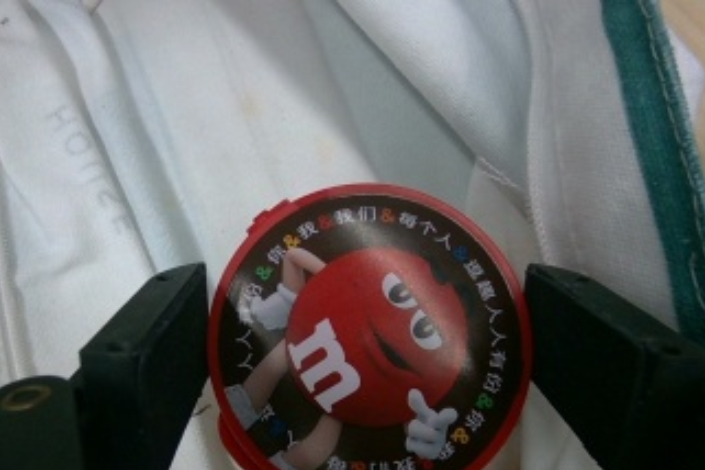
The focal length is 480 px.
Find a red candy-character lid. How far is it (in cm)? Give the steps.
Position in the image: (370, 330)
Endpoints: (209, 347), (530, 347)
Size in pixels = 530 - 209 = 321 px
True size ≈ 5.8 cm
Depth = focal length · true size / size in pixels = 480 · 5.8 / 321 = 8.7 cm
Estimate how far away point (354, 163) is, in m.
0.176
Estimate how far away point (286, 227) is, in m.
0.096
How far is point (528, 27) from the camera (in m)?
0.118
